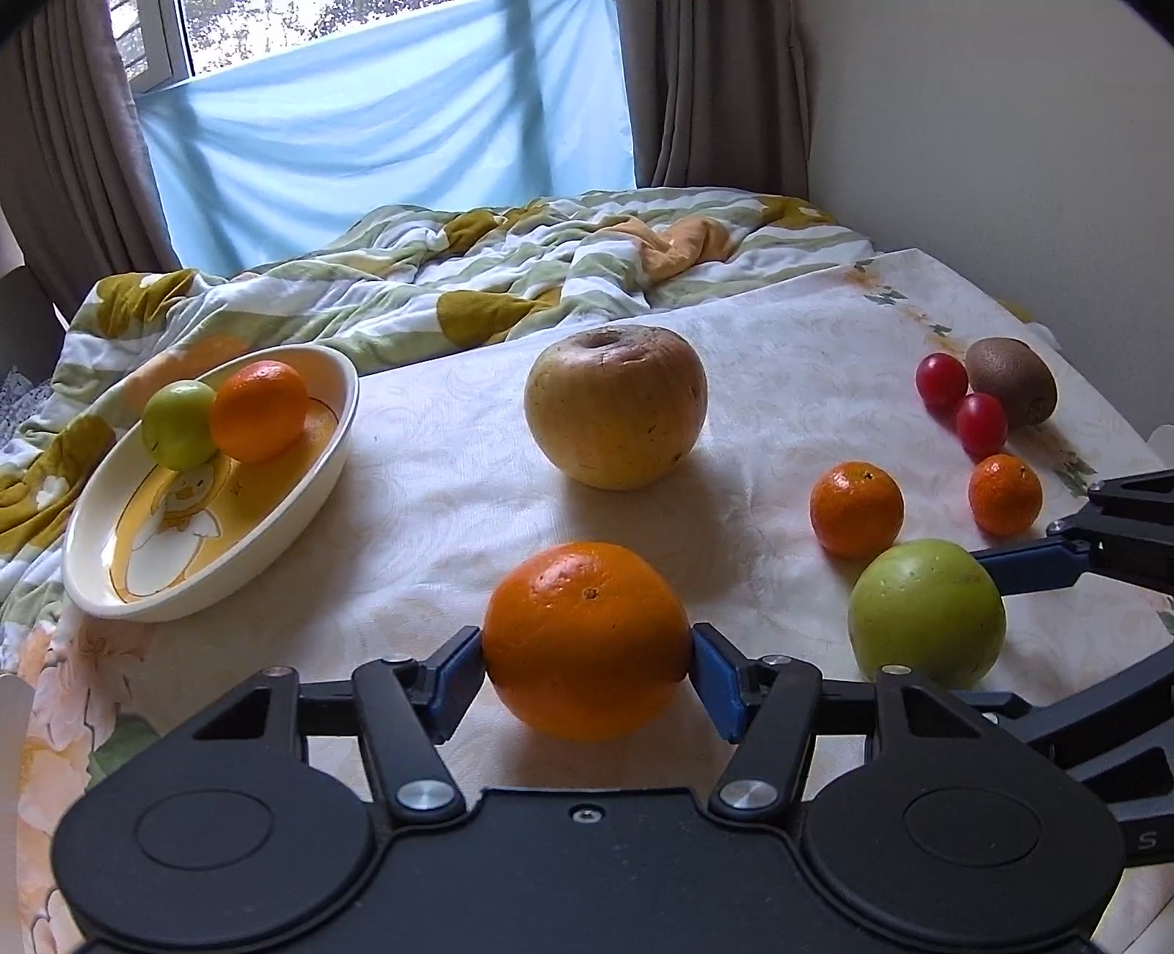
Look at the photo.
The z-distance from the camera to the big yellow-brown apple at pixel (617, 398) is 7.2 inches.
From the image, the width of the orange at pixel (585, 634) is estimated at 2.0 inches.
The physical width of the big yellow-brown apple at pixel (617, 398) comes out to 2.7 inches.
The small green fruit at pixel (923, 607) sits 4.9 inches from the camera.
In the comparison between the cream oval dish at pixel (156, 541) and the orange at pixel (585, 634), the closer to the camera is the orange.
